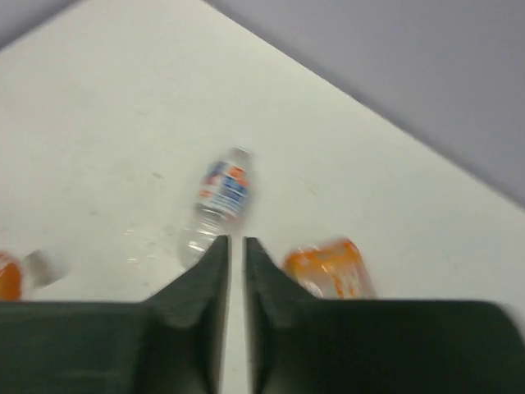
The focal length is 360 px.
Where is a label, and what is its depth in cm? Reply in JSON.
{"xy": [222, 197], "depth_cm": 48.7}
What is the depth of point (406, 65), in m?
0.555
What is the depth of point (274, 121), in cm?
62.6
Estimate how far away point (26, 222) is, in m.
0.515
